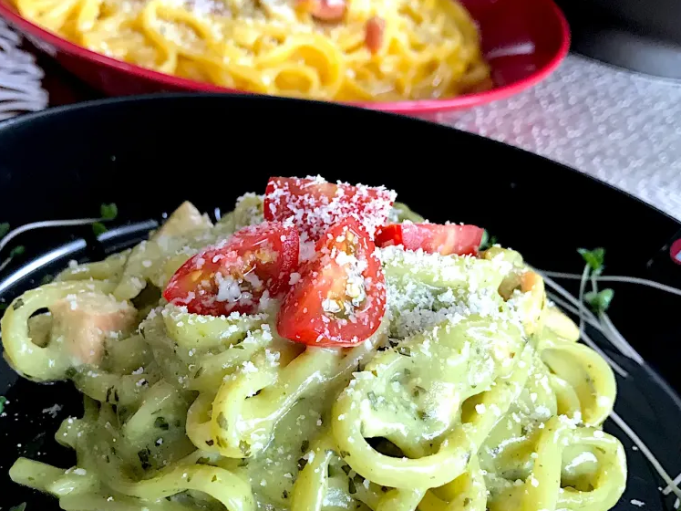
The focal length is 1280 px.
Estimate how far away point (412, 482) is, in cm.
24.6
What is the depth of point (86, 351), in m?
0.276
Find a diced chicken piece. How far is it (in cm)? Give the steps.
Position in the image: (88, 324)
Opposite edges: (51, 339), (131, 306)
Size in pixels = sqrt((131 - 51)^2 + (339 - 306)^2) = 87 px
Real size ≈ 1.9 cm
Distance from the camera = focal length * real size / size in pixels = 1280 * 1.9 / 87 = 28.0 cm
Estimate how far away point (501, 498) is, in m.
0.268
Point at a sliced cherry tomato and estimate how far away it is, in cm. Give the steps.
Position in the image: (237, 271)
Opposite edges: (168, 300), (297, 244)
Size in pixels = sqrt((297 - 168)^2 + (300 - 244)^2) = 141 px
Real size ≈ 2.9 cm
Distance from the camera = focal length * real size / size in pixels = 1280 * 2.9 / 141 = 26.3 cm
